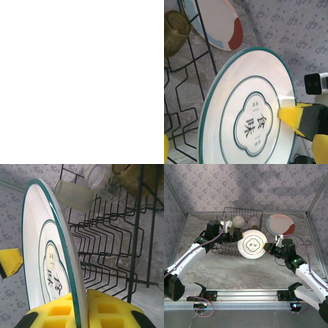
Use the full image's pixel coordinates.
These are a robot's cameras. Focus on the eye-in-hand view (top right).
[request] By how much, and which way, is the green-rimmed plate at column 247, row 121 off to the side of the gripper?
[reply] 1.0 centimetres to the right
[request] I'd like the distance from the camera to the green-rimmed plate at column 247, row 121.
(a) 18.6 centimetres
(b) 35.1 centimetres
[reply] (a)
